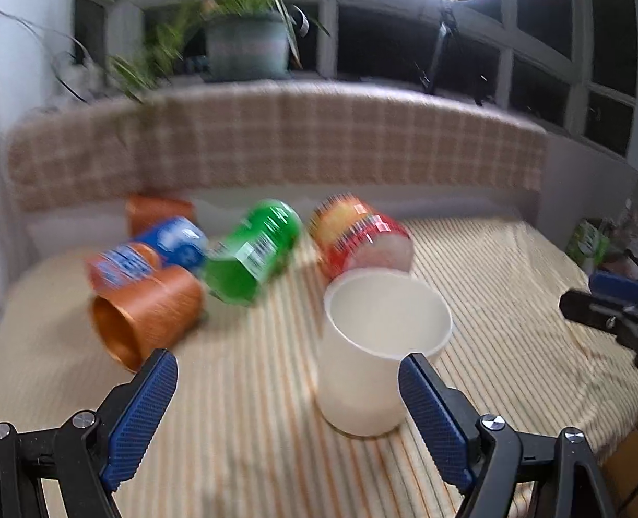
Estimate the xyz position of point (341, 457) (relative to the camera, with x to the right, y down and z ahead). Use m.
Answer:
(0.018, 0.132, 0.186)

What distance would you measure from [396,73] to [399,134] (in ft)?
2.952

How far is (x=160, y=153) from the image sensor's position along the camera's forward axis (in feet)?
1.182

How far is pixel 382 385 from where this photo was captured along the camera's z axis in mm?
160

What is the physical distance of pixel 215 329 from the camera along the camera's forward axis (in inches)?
10.86

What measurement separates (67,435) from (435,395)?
0.101m

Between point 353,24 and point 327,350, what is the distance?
3.971 ft

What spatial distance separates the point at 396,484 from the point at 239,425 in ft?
0.382

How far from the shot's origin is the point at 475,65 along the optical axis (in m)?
1.152

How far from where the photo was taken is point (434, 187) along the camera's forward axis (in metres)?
0.498

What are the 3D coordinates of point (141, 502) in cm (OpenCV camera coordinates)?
(-10.7, 15.4, 13.5)

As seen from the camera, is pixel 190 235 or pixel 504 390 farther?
pixel 190 235

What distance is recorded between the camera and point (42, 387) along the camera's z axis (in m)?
0.184

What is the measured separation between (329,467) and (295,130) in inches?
14.67

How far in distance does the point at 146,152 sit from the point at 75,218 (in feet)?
0.496

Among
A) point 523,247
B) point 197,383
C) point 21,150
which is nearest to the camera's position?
point 197,383

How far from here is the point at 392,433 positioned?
0.669 feet

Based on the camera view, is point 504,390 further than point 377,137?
No

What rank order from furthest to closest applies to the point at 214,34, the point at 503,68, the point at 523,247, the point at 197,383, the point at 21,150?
the point at 503,68 > the point at 523,247 > the point at 214,34 > the point at 21,150 > the point at 197,383

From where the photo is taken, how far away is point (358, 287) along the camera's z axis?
0.658 ft

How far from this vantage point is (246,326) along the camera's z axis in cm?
28.4

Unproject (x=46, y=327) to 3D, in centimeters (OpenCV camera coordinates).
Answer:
(-28.1, 7.0, 24.0)

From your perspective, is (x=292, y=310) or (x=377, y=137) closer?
(x=292, y=310)
